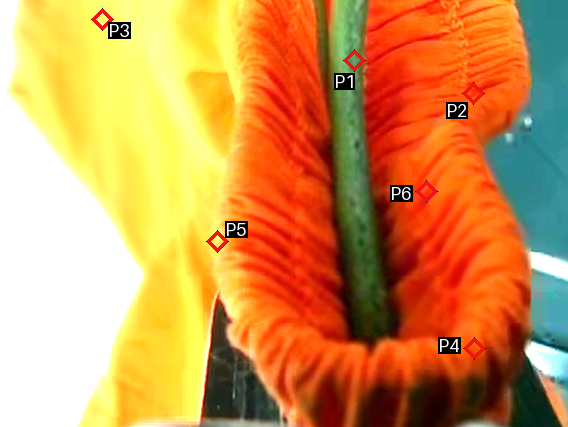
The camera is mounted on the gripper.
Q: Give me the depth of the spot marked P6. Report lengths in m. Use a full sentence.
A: The picture puts the spot marked P6 at a depth of 0.086 m.
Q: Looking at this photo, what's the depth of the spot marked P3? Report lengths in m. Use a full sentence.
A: Looking through the camera, the spot marked P3 is about 0.259 m away.
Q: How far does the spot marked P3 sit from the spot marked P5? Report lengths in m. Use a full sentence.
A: Taking depth into account, the spot marked P5 and the spot marked P3 are 0.213 m apart.
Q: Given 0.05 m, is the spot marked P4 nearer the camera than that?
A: no
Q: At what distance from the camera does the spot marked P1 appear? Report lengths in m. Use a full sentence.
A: The z-distance from the camera to the spot marked P1 is 0.088 m.
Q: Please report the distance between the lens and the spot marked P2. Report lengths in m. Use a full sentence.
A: From where the picture was taken, the spot marked P2 is about 0.095 m away.
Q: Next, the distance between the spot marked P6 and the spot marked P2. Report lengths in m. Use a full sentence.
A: The straight-line distance between the spot marked P6 and the spot marked P2 is 0.022 m.
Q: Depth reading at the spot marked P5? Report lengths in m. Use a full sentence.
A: In camera coordinates, the spot marked P5 has a depth of 0.082 m.
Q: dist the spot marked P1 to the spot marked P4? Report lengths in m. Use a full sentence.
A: Between the spot marked P1 and the spot marked P4, the distance is 0.045 m.
